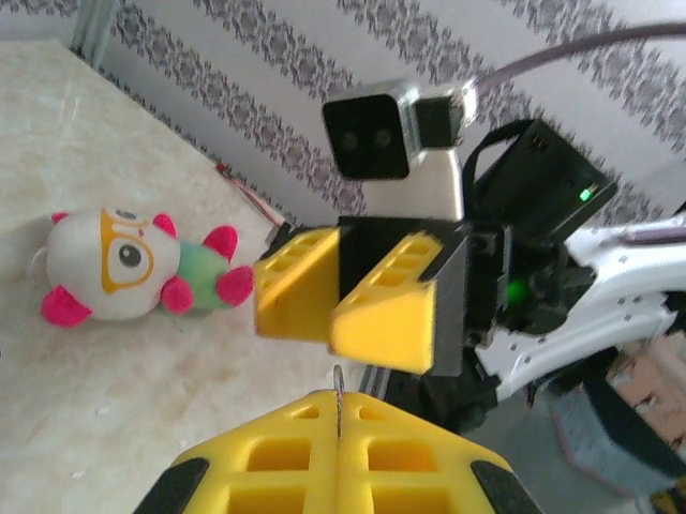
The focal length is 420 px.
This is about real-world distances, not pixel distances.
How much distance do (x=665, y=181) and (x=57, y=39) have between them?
98.8 cm

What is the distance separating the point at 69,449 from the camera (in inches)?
12.54

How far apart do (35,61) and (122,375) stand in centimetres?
53.3

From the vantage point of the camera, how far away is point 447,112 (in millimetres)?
182

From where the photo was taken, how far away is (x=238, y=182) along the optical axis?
69.6 centimetres

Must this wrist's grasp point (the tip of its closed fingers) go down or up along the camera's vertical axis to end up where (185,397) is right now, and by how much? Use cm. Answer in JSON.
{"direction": "down", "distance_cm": 9.7}

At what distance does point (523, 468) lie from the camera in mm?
625

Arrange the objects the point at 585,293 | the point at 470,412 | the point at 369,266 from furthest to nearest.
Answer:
the point at 470,412
the point at 585,293
the point at 369,266

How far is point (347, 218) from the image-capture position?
0.218m

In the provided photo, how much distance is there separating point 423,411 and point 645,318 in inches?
9.73

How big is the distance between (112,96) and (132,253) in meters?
0.425

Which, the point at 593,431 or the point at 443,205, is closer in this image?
the point at 443,205

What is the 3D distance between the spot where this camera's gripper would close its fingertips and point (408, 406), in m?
0.448

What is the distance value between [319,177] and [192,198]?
0.774 ft

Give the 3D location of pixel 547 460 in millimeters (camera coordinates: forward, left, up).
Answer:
(674, -341, -324)

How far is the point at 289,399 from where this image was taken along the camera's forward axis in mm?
469

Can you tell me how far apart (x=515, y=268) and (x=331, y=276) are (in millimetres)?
159

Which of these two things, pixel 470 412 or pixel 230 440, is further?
pixel 470 412

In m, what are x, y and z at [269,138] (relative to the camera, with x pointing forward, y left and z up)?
(0.750, 0.118, 0.217)

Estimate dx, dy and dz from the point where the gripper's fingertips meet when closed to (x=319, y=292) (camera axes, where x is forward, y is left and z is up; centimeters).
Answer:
(9.7, 0.8, 2.0)

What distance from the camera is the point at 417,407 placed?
0.496m

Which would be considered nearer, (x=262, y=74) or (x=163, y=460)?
(x=163, y=460)

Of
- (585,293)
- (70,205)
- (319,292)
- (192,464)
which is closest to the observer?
(192,464)

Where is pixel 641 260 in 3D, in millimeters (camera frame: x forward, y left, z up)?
(339, -249, 0)

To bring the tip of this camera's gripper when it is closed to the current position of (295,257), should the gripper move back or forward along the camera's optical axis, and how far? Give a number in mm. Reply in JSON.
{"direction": "forward", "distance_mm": 94}

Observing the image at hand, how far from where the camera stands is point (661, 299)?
413 millimetres

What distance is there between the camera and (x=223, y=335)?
1.565 ft
